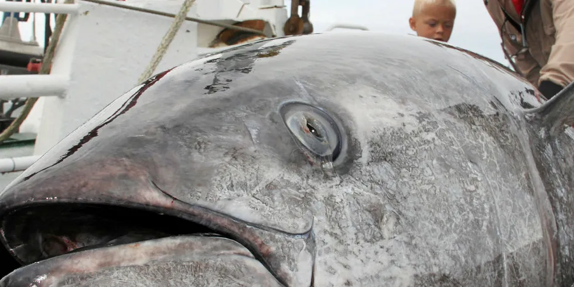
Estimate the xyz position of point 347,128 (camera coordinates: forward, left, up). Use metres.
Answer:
(1.15, -0.12, 0.03)

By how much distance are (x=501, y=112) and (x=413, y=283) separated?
0.60 metres

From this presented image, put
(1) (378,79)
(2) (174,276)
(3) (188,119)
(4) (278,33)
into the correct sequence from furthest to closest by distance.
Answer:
(4) (278,33) > (1) (378,79) > (3) (188,119) > (2) (174,276)

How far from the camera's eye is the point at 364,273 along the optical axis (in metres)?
1.01

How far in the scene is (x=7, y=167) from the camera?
11.0 ft

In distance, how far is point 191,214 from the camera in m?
0.92

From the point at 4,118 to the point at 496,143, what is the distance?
6849 millimetres

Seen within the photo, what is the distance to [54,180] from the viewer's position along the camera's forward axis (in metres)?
0.91

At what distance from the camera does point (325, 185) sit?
1038 millimetres

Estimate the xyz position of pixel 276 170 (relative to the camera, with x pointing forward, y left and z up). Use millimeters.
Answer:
(1010, 20, -49)

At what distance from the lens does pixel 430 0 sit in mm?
4305

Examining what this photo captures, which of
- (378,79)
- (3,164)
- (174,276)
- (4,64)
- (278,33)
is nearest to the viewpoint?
(174,276)

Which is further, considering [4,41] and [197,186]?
[4,41]

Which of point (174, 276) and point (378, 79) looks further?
point (378, 79)

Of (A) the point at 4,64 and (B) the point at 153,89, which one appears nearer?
(B) the point at 153,89

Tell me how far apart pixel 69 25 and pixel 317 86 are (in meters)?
3.49

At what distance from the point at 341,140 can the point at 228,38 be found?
397 cm

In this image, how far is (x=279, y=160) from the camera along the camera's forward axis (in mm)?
1023

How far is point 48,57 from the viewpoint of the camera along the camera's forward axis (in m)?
4.10

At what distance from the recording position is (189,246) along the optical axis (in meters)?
0.90

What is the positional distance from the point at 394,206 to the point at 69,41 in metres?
3.63

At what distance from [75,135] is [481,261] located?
34.5 inches

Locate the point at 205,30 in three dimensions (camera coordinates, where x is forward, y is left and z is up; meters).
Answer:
(4.79, 0.71, 0.98)
